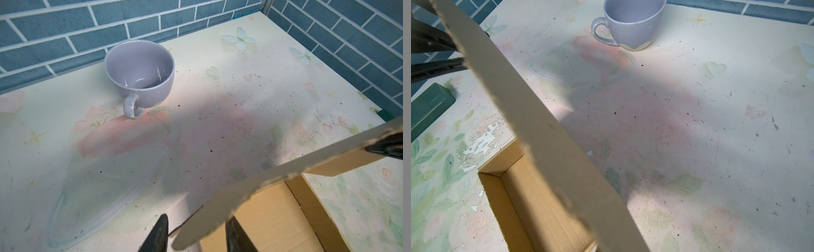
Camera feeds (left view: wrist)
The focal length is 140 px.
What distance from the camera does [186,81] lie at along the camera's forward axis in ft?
1.17

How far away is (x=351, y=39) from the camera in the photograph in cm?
47.1

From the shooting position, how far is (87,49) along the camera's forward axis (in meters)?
0.33

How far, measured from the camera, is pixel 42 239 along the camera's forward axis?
0.647ft

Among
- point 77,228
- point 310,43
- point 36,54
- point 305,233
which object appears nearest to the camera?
point 77,228

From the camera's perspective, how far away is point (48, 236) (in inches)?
7.85

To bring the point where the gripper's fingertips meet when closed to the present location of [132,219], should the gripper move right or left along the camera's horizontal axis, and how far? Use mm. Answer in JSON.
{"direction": "left", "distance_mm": 98}

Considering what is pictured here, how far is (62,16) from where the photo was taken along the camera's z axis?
27.1 centimetres

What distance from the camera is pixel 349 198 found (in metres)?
0.30

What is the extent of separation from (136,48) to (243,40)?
1.193 feet

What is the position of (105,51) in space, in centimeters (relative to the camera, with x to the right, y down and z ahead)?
(-23.0, -20.6, 36.0)

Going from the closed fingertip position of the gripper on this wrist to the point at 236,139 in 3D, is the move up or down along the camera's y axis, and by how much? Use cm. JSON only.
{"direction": "up", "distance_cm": 4.7}

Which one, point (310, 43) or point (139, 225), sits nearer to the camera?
point (139, 225)

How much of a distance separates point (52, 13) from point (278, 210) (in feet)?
1.75

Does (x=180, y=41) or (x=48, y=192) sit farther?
(x=180, y=41)

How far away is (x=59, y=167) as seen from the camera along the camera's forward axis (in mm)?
237

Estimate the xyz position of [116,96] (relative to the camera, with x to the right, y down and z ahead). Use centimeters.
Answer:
(-17.2, -8.4, 30.8)

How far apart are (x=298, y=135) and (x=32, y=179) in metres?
0.53

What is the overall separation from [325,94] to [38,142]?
0.70 meters

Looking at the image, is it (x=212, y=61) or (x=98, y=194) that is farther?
(x=212, y=61)

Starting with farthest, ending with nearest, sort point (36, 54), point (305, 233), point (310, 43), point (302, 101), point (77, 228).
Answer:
point (310, 43) → point (302, 101) → point (36, 54) → point (305, 233) → point (77, 228)

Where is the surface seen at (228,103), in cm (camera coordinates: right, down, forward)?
(8.2, -7.9, 35.0)

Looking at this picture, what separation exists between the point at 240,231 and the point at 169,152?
215mm

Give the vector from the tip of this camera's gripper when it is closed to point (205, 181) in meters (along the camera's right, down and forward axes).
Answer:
(0.019, 0.024, 0.170)

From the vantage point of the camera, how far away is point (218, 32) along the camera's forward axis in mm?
465

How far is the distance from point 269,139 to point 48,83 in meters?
0.49

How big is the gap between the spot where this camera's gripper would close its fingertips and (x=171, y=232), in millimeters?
161
